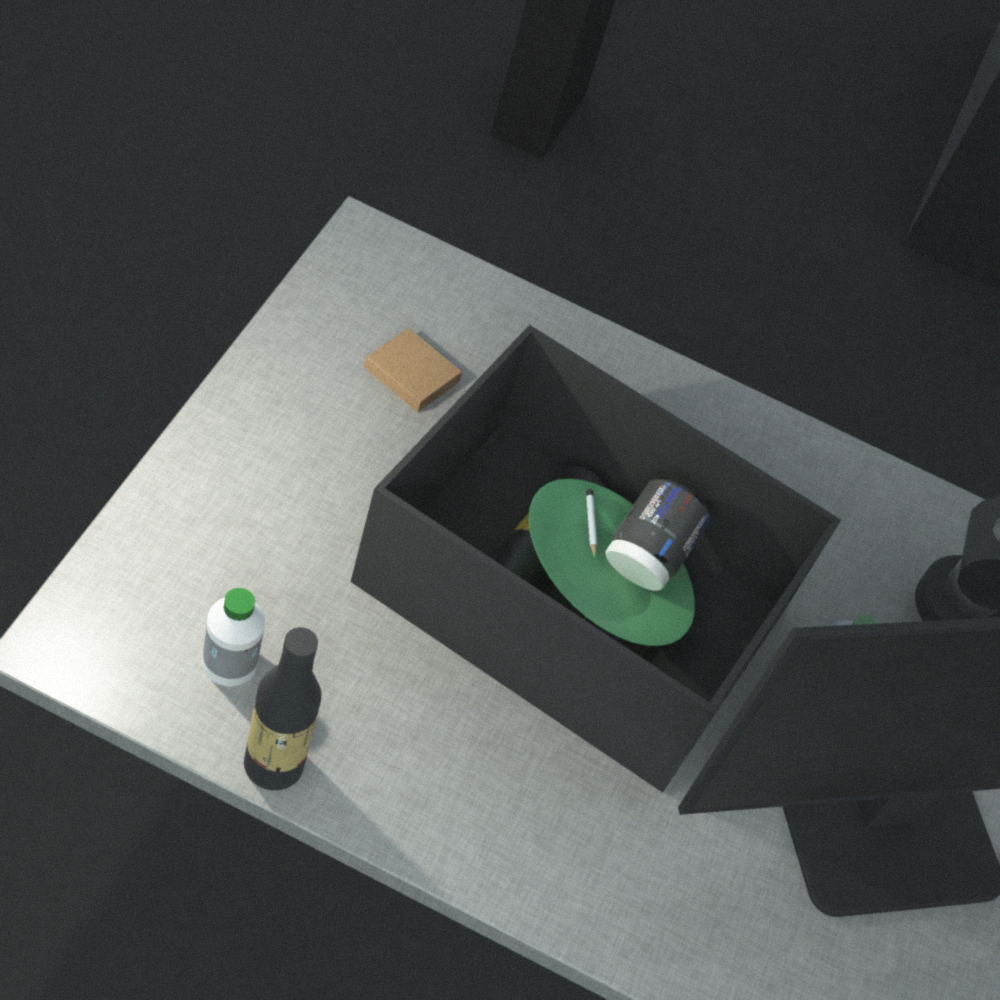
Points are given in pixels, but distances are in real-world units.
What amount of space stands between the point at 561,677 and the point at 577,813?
0.454ft

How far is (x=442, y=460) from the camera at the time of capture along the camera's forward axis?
74.44 inches

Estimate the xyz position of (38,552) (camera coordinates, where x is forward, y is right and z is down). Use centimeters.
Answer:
(268.8, -71.3, 8.1)

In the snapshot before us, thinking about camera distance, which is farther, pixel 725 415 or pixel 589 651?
pixel 725 415

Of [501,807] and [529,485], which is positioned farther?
[529,485]

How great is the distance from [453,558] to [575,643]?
0.149 metres

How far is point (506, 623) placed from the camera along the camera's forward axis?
1761 millimetres

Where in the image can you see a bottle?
(284,715)

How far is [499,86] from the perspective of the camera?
11.723 ft

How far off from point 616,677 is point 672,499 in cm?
23.2

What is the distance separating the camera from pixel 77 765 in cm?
249.3

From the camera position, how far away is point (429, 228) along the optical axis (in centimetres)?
328.6

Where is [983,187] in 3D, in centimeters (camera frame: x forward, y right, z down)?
(336.6, 93.5, -60.4)

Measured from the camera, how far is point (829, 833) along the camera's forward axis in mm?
1801

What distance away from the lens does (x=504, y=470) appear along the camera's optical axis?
200.5 cm

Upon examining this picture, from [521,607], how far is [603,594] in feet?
0.506

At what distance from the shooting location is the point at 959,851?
5.973 ft

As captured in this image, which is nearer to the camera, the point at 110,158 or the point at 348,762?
the point at 348,762
